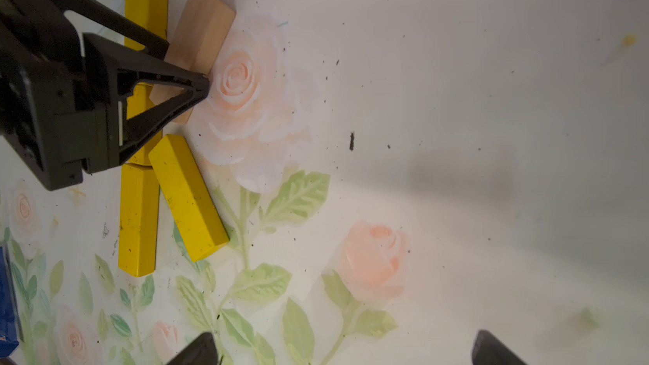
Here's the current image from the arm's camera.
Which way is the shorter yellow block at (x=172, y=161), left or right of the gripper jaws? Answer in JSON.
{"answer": "left"}

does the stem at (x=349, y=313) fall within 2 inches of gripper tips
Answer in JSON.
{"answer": false}

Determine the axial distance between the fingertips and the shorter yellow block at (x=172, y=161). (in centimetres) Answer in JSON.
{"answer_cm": 12.8}

